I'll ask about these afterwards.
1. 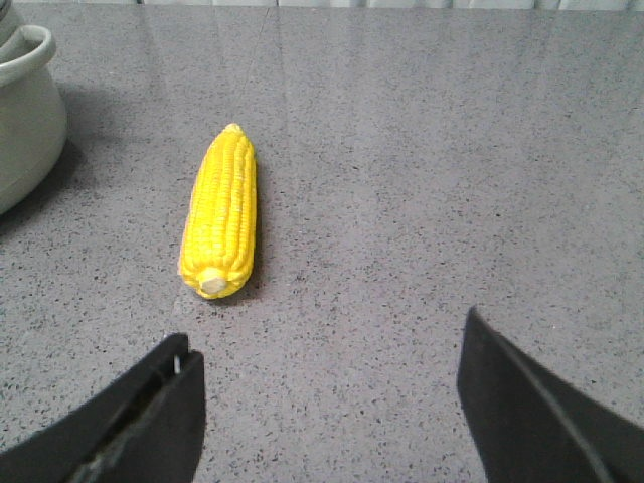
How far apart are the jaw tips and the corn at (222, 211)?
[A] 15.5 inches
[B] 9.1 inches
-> [B]
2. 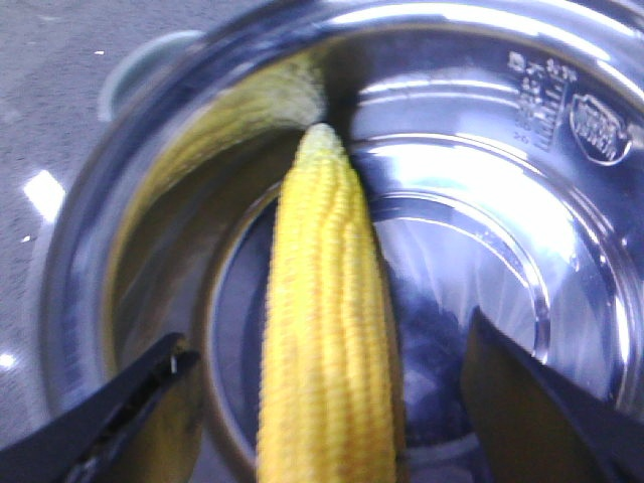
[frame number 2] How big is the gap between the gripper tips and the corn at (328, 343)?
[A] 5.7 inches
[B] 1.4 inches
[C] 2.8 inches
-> [C]
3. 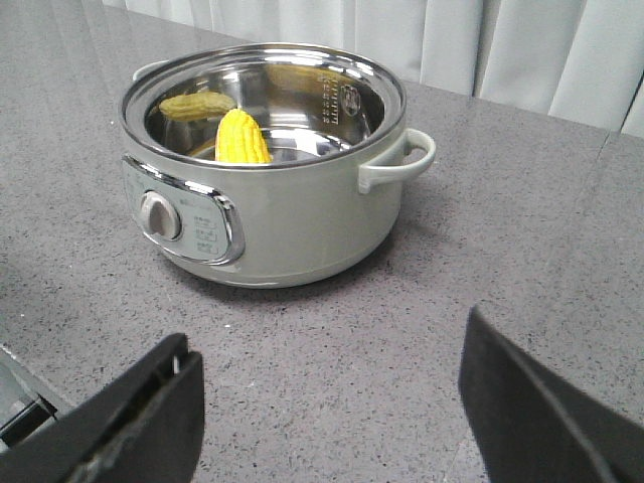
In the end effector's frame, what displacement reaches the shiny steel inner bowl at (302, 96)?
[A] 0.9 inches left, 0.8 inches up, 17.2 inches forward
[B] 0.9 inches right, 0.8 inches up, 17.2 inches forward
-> [A]
